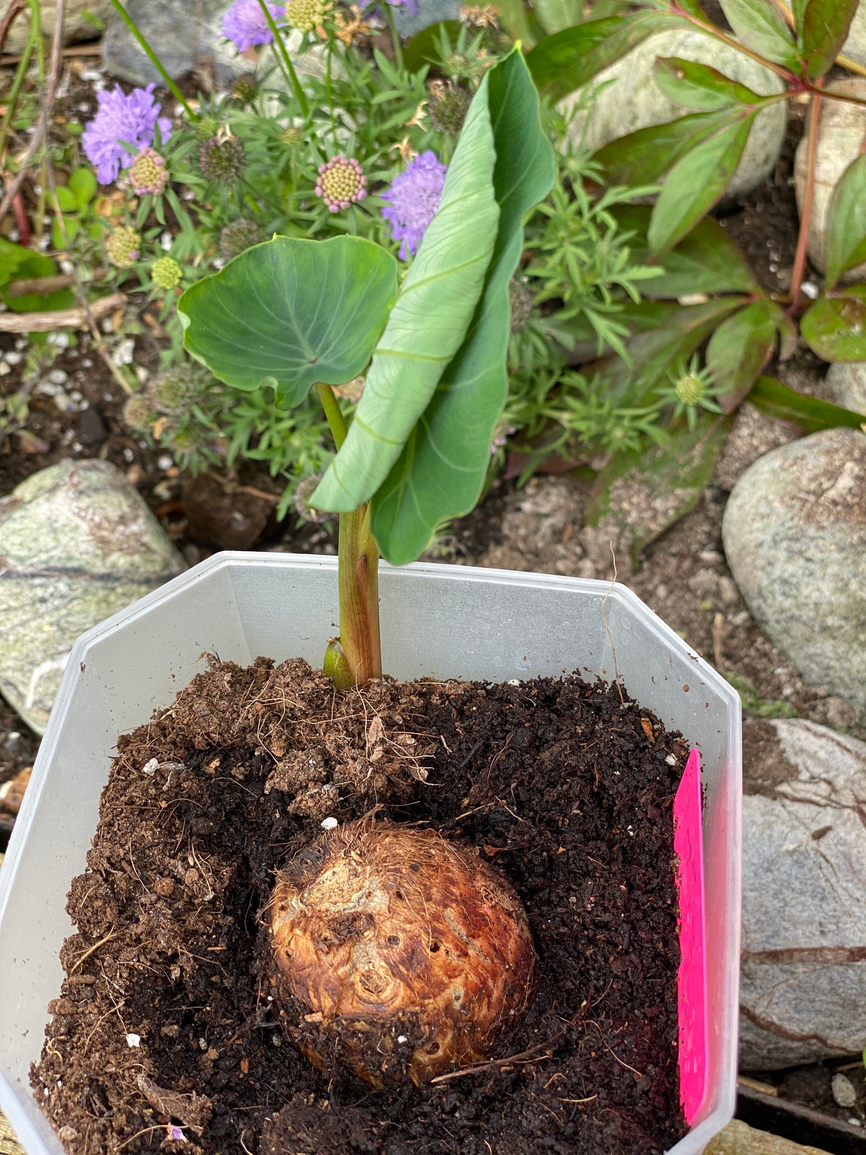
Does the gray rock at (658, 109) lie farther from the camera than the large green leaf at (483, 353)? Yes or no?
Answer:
yes
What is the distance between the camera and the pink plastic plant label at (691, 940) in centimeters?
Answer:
33.0
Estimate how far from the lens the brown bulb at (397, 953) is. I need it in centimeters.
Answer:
32.6
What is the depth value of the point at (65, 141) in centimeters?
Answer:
63.3
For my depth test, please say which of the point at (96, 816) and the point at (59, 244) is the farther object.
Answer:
point at (59, 244)
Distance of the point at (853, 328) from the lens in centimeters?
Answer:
51.1
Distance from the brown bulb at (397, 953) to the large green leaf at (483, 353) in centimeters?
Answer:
13.2
